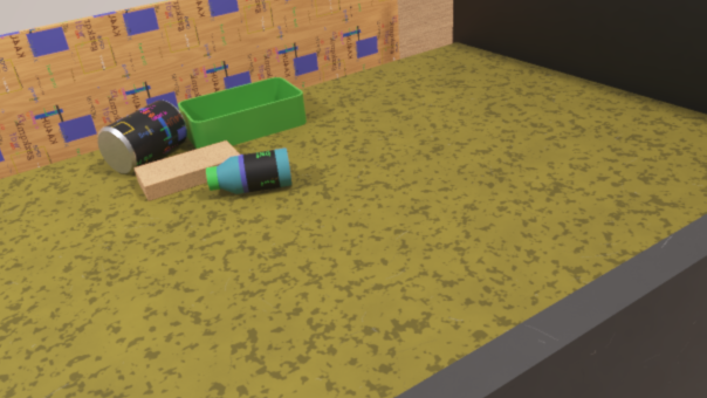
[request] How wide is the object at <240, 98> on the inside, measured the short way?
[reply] 10.2 cm
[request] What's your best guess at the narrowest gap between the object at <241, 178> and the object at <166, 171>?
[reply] 2.4 cm
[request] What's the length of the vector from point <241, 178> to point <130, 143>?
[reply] 18.3 cm
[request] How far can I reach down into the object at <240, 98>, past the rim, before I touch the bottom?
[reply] 4.7 cm
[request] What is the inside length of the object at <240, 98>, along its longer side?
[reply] 17.4 cm
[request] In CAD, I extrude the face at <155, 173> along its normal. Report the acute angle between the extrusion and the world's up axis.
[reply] 0 degrees
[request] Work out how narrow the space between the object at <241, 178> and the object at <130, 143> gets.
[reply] 11.9 cm
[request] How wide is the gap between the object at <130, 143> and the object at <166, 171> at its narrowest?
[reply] 0.9 cm
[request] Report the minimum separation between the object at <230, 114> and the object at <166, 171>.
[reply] 2.5 cm
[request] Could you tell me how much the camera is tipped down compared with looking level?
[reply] 31 degrees
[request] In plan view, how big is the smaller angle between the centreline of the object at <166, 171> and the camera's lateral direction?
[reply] 30 degrees
